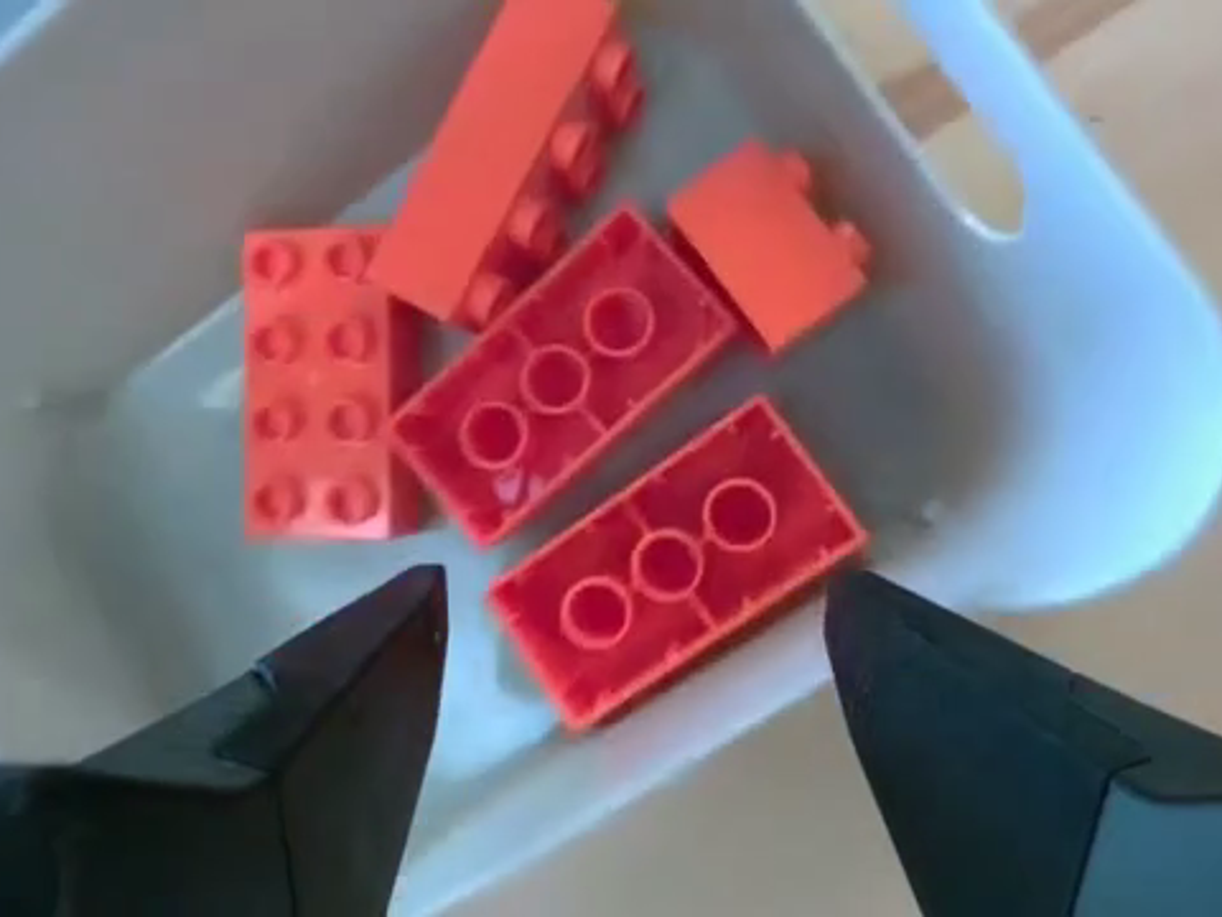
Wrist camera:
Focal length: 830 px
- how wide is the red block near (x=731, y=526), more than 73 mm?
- nope
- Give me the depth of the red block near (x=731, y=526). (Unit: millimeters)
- Estimated at 151 mm.
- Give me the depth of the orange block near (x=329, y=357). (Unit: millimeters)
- 168 mm or so.
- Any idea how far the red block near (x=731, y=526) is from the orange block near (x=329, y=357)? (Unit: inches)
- My estimate is 3 in.
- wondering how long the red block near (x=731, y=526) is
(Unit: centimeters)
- Best guess, 6 cm.
